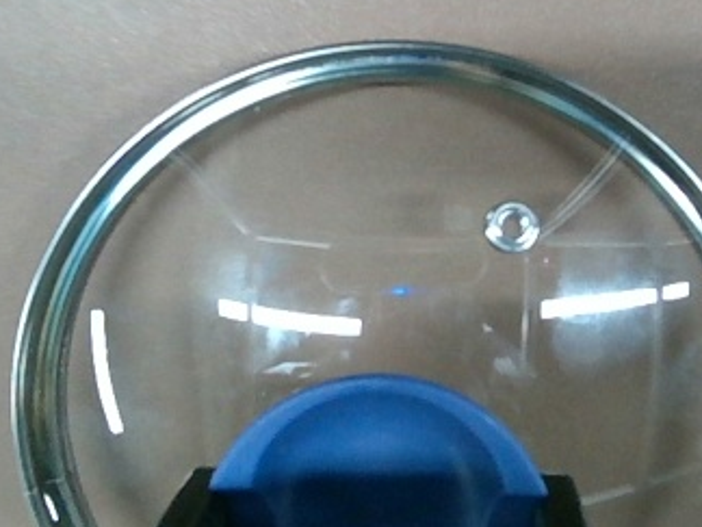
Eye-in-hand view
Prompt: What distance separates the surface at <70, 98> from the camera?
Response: 204 mm

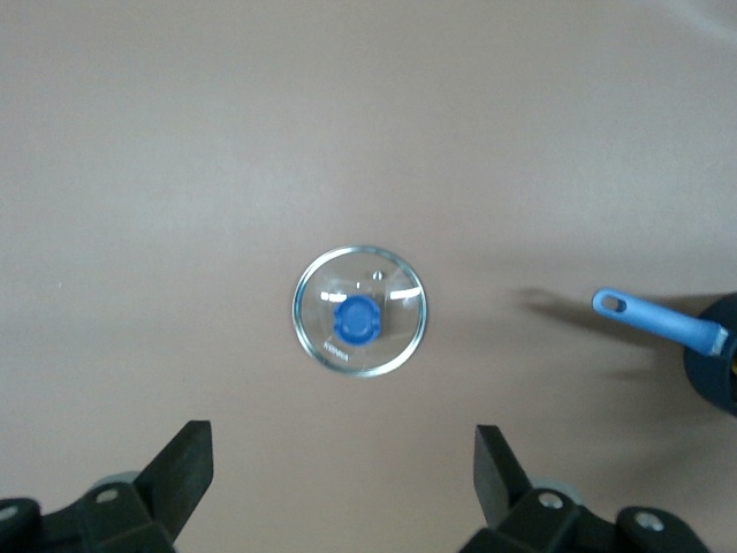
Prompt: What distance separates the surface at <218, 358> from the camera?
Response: 599 mm

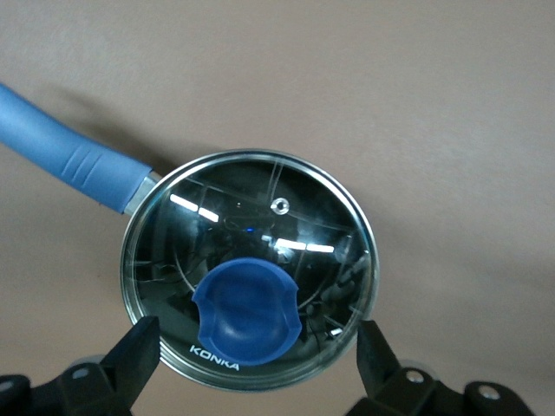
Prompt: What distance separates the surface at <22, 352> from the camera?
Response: 316 mm

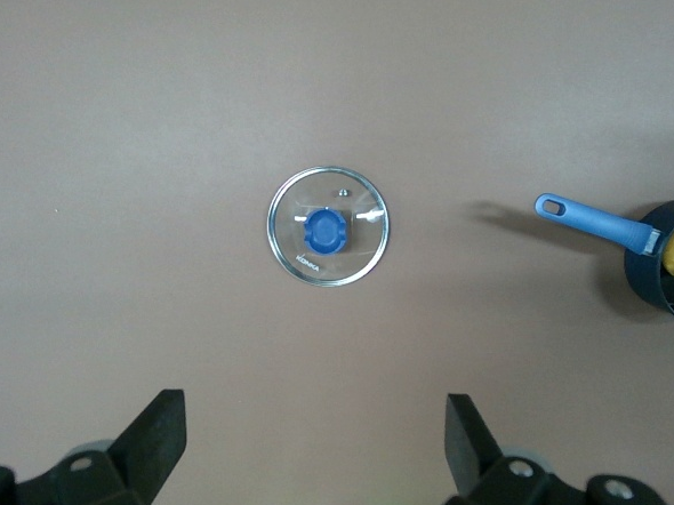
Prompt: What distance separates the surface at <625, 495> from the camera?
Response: 92 mm

